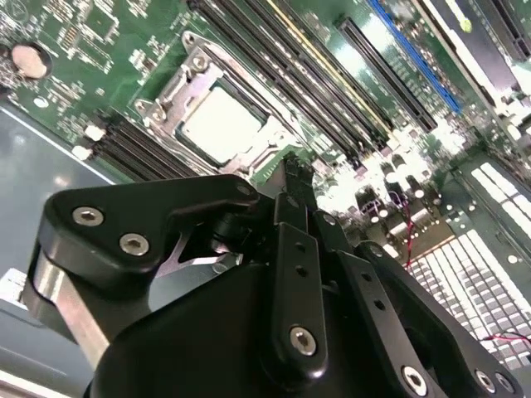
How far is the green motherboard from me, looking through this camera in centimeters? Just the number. 21.4
